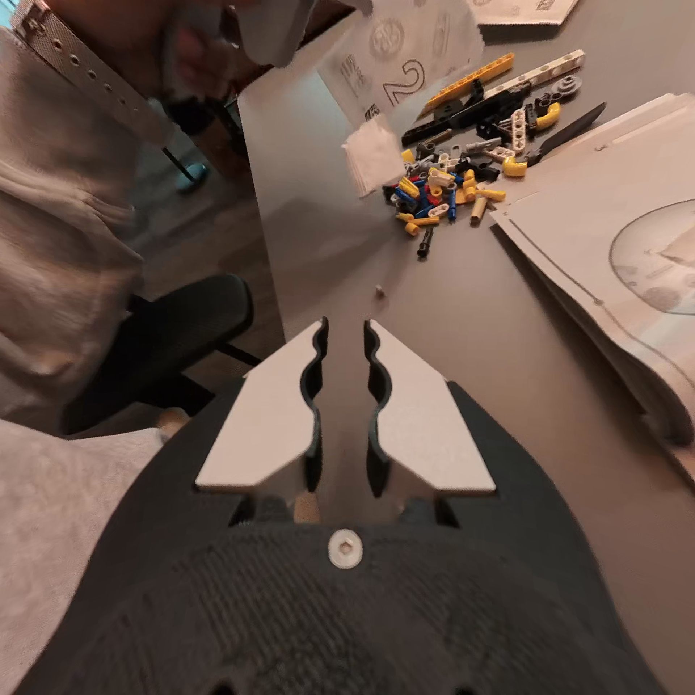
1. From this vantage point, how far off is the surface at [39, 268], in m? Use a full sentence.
The camera is separated from the surface at [39, 268] by 0.216m.
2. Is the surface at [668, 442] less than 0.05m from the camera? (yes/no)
no
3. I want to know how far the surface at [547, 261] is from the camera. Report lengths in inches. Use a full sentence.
From the lens, the surface at [547, 261] is about 6.6in away.
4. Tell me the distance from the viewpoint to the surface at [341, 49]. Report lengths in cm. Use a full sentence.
The surface at [341, 49] sits 18.0cm from the camera.
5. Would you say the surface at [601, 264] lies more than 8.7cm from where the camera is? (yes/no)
yes
